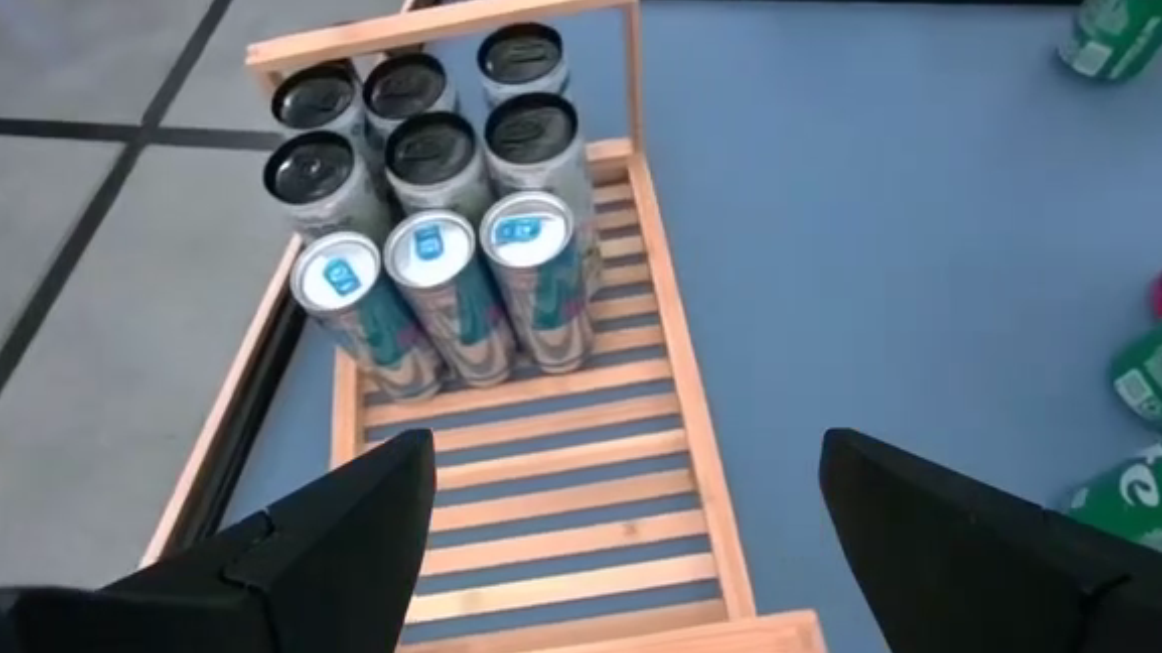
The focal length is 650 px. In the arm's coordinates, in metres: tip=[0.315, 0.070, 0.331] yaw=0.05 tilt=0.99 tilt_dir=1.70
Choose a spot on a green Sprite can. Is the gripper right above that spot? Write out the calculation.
Green Sprite can: at (1158, 367)
Where the gripper would land: (649, 648)
Error right in the image ≈ 0.302 m
Error up in the image ≈ 0.160 m
Image right, in the arm's axes = (cos(yaw), sin(yaw)) = (cos(0.05), sin(0.05)) = (0.999, 0.050)
Image up, in the arm's axes = (-sin(yaw), cos(yaw)) = (-0.050, 0.999)
Move = error right × image right + error up × image up = 0.302 × (0.999, 0.050) + 0.160 × (-0.050, 0.999) = (0.294, 0.175) m
Goal = tip + move = (0.315, 0.070) + (0.294, 0.175) = (0.609, 0.245) m
Distance to move = √(0.294² + 0.175²) = 0.342 m
Lined up (within 0.02 m)? 0.342 ≥ 0.02, so no
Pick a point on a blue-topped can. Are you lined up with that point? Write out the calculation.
Blue-topped can: at (438, 275)
Where the gripper would land: (649, 648)
Error right in the image ≈ -0.100 m
Error up in the image ≈ 0.190 m
Image right, in the arm's axes = (cos(yaw), sin(yaw)) = (cos(0.05), sin(0.05)) = (0.999, 0.050)
Image up, in the arm's axes = (-sin(yaw), cos(yaw)) = (-0.050, 0.999)
Move = error right × image right + error up × image up = -0.100 × (0.999, 0.050) + 0.190 × (-0.050, 0.999) = (-0.109, 0.185) m
Goal = tip + move = (0.315, 0.070) + (-0.109, 0.185) = (0.206, 0.255) m
Distance to move = √((-0.109)² + 0.185²) = 0.215 m
Lined up (within 0.02 m)? 0.215 ≥ 0.02, so no
